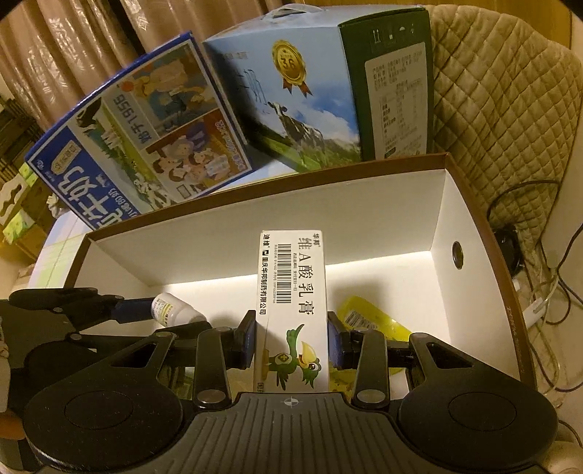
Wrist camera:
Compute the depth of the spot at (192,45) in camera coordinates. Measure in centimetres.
22 centimetres

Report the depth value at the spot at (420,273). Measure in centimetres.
23 centimetres

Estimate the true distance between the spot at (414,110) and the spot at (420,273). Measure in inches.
6 inches

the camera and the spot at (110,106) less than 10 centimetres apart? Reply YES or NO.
NO

